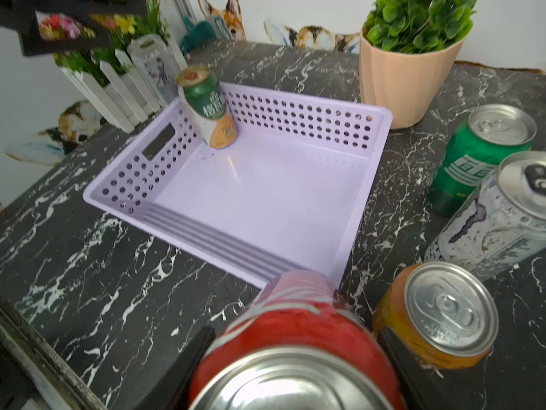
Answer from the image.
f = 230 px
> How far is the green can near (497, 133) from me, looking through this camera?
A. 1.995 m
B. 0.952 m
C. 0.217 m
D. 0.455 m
C
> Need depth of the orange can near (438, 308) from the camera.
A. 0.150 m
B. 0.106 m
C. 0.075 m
A
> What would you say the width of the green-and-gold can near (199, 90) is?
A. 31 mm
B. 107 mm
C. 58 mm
C
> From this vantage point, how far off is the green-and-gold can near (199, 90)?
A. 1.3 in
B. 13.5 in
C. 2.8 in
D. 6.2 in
B
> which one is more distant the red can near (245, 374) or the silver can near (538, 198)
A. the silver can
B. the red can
A
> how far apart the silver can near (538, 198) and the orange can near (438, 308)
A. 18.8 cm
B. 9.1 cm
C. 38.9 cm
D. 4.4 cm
B
